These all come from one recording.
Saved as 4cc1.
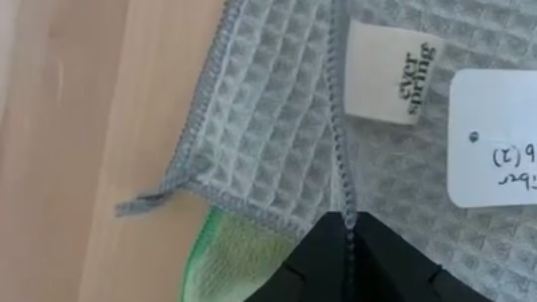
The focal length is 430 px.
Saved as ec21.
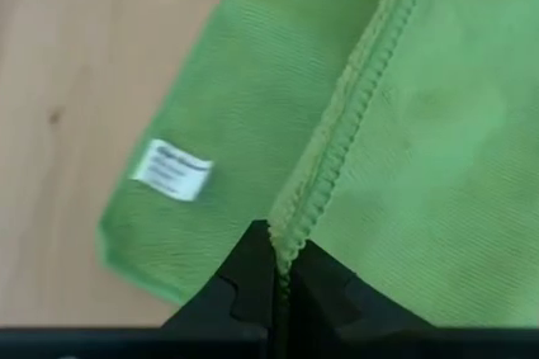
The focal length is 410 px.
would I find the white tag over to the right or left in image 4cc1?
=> right
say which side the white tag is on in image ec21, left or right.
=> left
